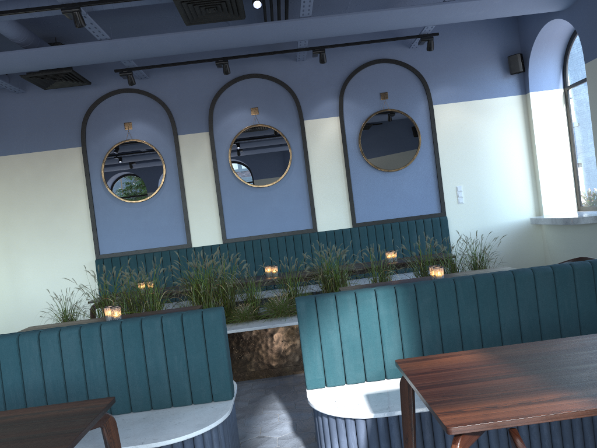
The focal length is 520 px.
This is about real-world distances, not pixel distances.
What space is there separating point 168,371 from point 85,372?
17.4 inches

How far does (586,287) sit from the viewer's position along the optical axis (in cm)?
284

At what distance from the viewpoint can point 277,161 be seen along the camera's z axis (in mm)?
7030

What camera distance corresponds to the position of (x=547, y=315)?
2.84 meters

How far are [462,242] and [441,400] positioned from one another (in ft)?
18.9

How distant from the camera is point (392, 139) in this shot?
7070mm

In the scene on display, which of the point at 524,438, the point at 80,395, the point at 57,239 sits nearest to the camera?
the point at 524,438

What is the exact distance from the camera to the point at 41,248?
22.9 ft

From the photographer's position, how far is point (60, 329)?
2.80 metres

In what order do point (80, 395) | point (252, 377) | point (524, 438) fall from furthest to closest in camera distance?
point (252, 377) → point (80, 395) → point (524, 438)

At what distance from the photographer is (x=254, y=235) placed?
7.05m

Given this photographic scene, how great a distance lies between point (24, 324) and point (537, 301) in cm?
657

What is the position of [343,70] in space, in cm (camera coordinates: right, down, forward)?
(61, -209, 705)

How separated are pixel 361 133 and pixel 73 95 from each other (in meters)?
3.91

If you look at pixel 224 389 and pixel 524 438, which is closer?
pixel 524 438

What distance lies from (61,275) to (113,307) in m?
3.52

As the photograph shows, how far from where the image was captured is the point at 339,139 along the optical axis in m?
7.06

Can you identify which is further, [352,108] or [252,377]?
[352,108]

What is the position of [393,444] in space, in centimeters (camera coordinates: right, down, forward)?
(44, 103, 241)

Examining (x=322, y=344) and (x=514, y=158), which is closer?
(x=322, y=344)

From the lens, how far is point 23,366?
2.77 m

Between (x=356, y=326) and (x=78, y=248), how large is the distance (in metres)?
5.32

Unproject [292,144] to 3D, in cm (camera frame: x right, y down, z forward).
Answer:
(-8, -108, 705)
